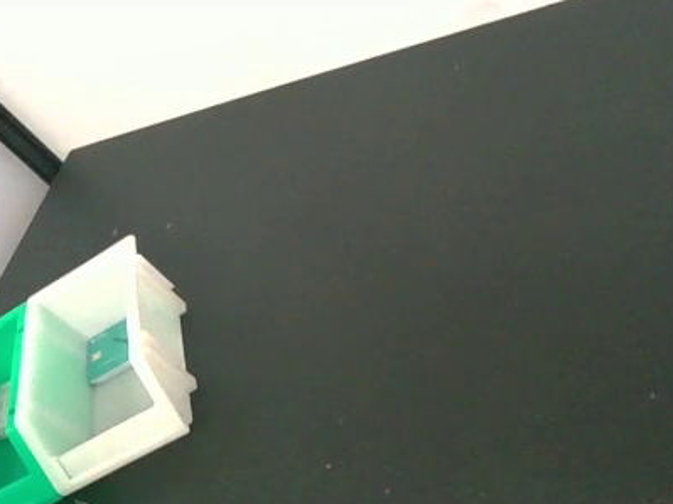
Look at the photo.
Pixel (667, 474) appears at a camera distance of 33.7 centimeters.
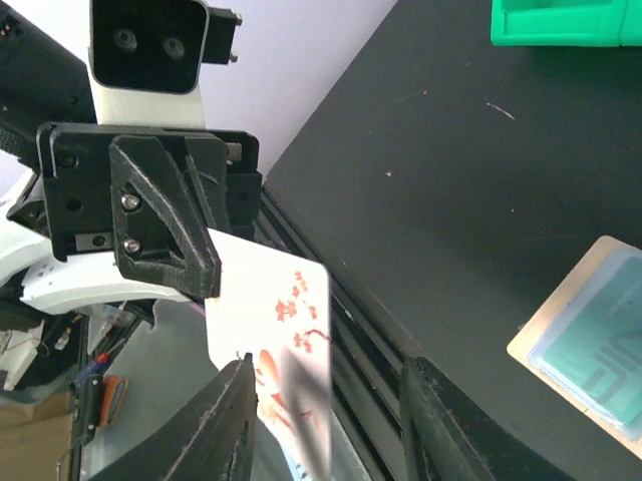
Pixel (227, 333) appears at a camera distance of 13.5 centimeters.
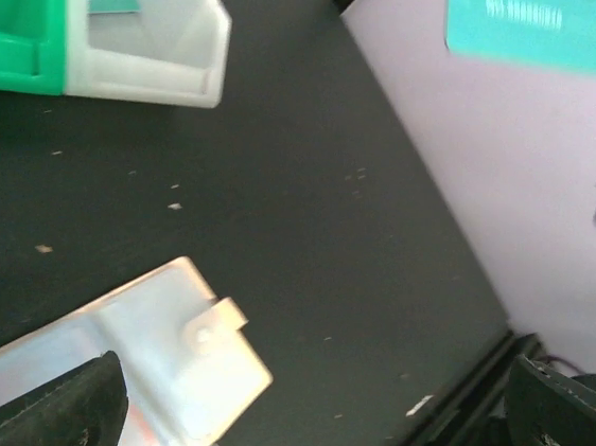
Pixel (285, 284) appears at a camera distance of 33.8 centimeters.
